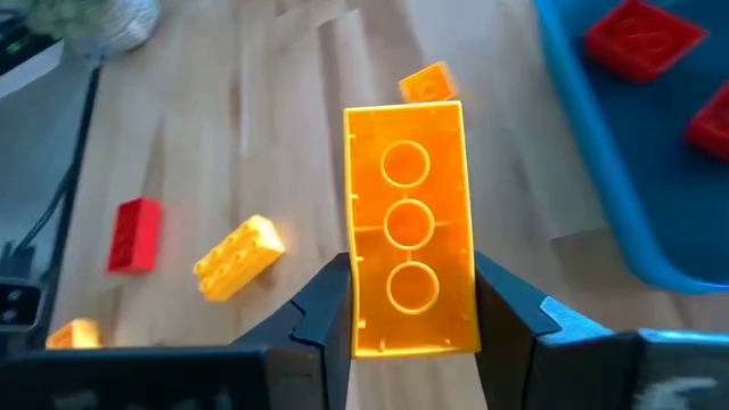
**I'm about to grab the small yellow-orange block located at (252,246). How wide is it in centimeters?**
3.4 cm.

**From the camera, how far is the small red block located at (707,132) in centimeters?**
18.7 cm.

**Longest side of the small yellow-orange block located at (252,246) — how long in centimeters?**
6.9 cm.

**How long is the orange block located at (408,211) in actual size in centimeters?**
6.5 cm.

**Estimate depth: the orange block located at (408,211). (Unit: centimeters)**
9.5 cm.

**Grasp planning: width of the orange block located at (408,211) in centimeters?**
3.1 cm.

